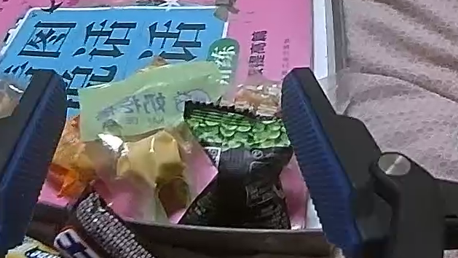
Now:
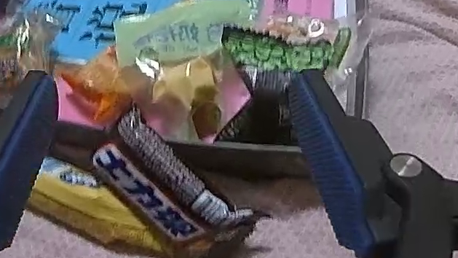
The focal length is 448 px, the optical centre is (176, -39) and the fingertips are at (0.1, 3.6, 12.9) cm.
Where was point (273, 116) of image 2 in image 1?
[240, 196]
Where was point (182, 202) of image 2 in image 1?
out of view
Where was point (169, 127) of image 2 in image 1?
[135, 204]
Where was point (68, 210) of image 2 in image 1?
out of view
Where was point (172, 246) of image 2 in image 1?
out of view
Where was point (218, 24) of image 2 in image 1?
[185, 94]
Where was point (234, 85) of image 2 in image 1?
[202, 159]
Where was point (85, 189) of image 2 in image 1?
out of view
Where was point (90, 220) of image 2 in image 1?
out of view
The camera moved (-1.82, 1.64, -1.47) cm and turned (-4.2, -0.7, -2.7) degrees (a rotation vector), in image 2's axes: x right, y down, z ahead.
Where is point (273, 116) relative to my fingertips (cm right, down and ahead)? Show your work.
Match in image 1: (240, 196)
Lens distortion: too large to triangulate
Depth ≈ 17.9 cm
Right of the camera ≈ 4.1 cm
Down from the camera ≈ 6.6 cm
From the fingertips = (right, down, depth) - fingertips = (4.1, 6.6, 17.9) - (0.1, 3.6, 12.9) = (4.0, 3.0, 5.0) cm
Between the fingers? no
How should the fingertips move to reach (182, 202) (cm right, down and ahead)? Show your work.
Match in image 1: out of view, so can't triangulate
Depth ≈ 15.9 cm
Right of the camera ≈ 0.2 cm
Down from the camera ≈ 9.5 cm
From the fingertips = (right, down, depth) - fingertips = (0.2, 9.5, 15.9) - (0.1, 3.6, 12.9) = (0.1, 5.9, 3.0) cm
Between the fingers? no
